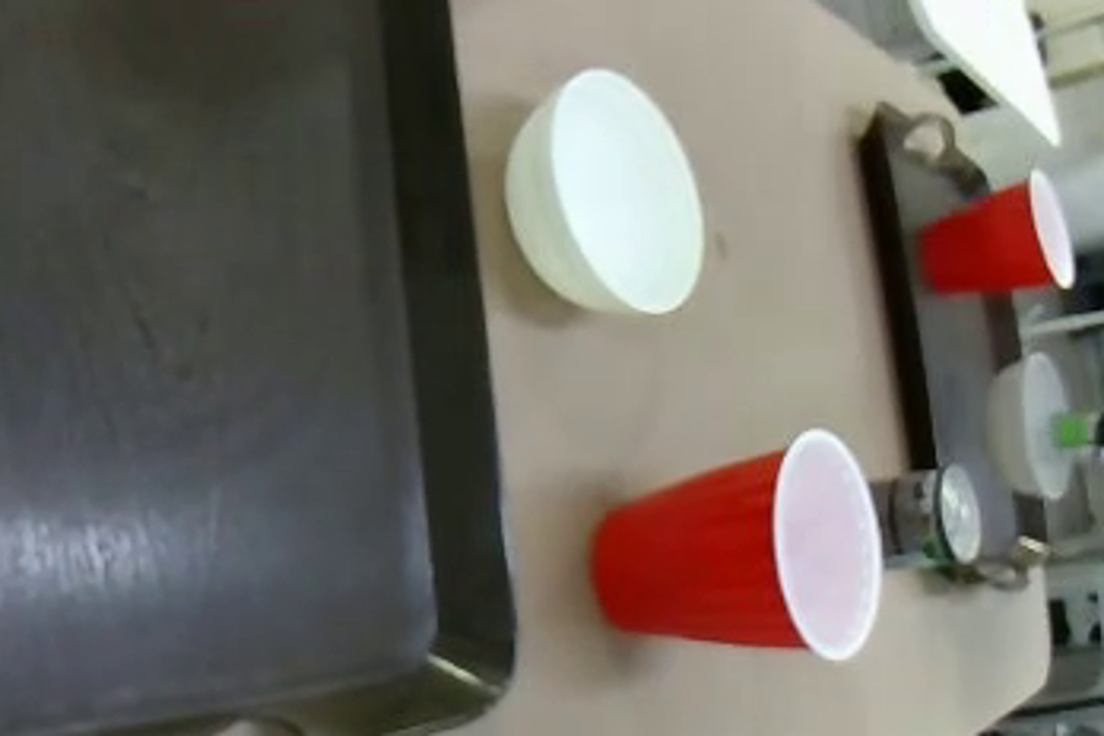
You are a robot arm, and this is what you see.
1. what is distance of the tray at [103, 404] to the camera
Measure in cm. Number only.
33.8
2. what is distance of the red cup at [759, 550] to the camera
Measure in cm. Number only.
45.1
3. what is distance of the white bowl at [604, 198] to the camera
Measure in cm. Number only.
49.0
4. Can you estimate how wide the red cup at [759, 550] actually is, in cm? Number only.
7.7
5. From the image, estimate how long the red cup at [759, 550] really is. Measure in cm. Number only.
12.6
